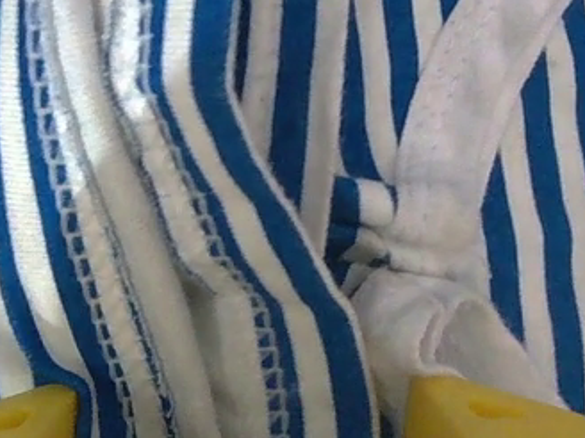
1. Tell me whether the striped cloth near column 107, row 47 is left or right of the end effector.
In the photo, the striped cloth near column 107, row 47 is found to the left of the gripper.
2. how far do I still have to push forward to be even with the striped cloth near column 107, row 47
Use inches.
For the fingertips to be even with the striped cloth near column 107, row 47, the arm must advance 0.5 inches.
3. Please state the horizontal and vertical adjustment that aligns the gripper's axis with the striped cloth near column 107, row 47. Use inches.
The alignment correction needed for the striped cloth near column 107, row 47 in the tool frame is 0.7 inches to the left and 1.9 inches up.
